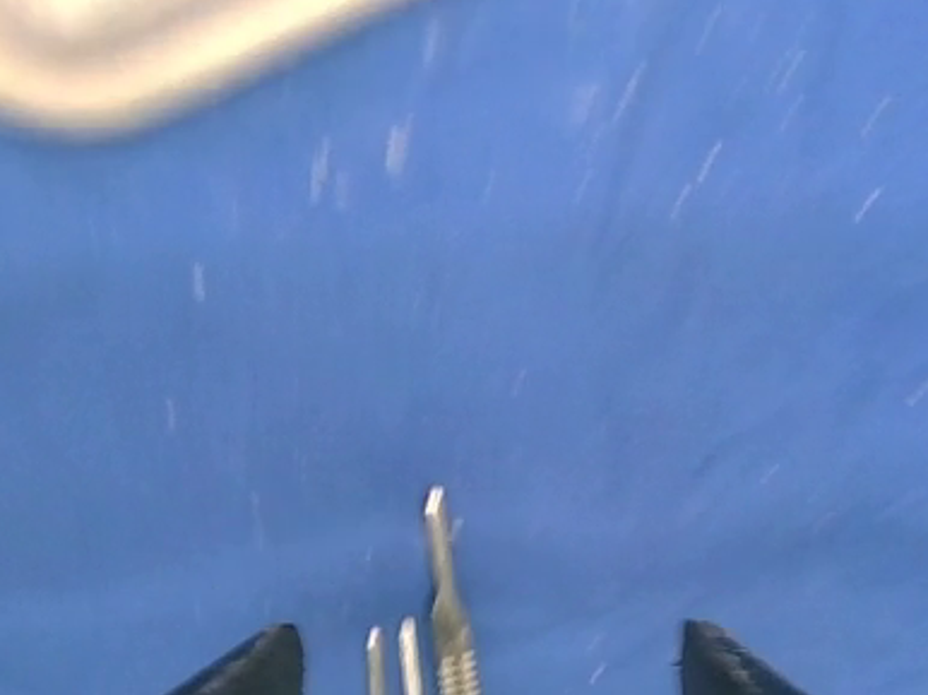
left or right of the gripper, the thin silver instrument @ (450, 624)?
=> Left, judging by the image.
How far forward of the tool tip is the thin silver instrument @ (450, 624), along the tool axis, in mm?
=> Around 53mm to go.
